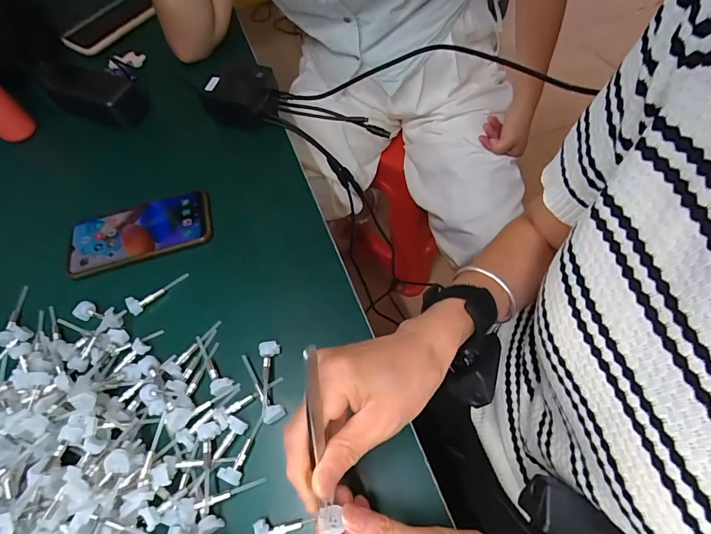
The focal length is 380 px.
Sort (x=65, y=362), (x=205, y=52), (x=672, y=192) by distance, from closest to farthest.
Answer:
(x=672, y=192) < (x=65, y=362) < (x=205, y=52)

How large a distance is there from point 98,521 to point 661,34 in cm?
47.5

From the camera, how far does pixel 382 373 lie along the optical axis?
9.23 inches

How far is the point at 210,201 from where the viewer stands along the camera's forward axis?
456 millimetres

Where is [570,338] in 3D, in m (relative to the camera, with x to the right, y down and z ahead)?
(0.145, 0.048, 0.261)

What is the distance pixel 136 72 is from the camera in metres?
0.577

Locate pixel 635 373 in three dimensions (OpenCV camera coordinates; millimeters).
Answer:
(163, 62, 224)

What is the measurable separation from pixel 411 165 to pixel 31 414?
2.253 feet

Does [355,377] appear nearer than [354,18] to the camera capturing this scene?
Yes

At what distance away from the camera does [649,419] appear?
0.219 meters

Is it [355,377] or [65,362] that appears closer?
[355,377]

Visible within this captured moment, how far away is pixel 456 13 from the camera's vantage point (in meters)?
0.649

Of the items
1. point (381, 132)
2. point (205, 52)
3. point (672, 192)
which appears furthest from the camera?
point (205, 52)

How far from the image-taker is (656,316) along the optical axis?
213 millimetres

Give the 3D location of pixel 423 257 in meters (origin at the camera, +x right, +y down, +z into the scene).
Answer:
(0.191, -0.027, 1.083)

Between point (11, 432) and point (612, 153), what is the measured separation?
1.615 ft

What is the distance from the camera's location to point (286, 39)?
1671 mm

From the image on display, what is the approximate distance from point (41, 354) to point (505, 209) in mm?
668

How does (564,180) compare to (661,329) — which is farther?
(564,180)

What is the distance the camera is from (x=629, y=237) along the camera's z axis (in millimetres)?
225

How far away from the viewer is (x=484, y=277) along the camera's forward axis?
335 mm

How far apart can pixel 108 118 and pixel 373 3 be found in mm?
425

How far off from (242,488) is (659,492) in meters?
0.287
